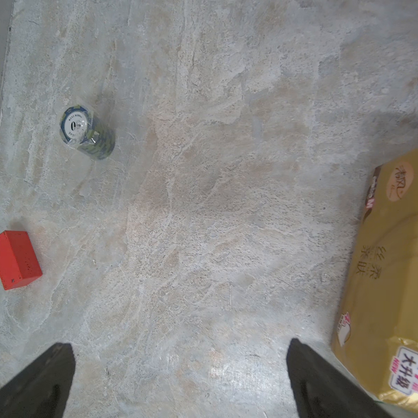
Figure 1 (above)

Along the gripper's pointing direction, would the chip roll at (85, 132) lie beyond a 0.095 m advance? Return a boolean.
True
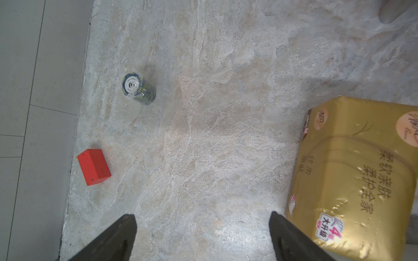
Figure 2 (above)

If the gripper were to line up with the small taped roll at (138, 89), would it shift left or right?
Left.
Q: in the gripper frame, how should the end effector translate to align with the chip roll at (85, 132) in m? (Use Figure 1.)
0.094 m left and 0.056 m up.
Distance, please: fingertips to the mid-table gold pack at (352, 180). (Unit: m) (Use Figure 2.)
0.156 m.
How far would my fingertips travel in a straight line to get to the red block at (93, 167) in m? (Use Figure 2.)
0.256 m.
